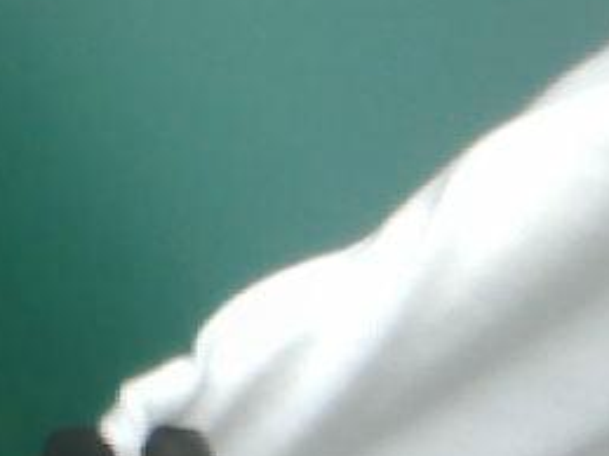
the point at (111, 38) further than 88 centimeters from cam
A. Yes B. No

B

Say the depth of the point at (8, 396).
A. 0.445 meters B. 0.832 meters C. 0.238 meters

A

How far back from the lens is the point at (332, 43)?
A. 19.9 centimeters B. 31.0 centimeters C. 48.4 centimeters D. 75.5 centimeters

C

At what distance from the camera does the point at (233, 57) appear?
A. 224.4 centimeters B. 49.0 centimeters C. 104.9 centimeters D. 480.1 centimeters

B

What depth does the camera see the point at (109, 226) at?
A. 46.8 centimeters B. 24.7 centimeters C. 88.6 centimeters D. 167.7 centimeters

A

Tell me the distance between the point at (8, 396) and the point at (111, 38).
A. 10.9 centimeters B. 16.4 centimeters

B

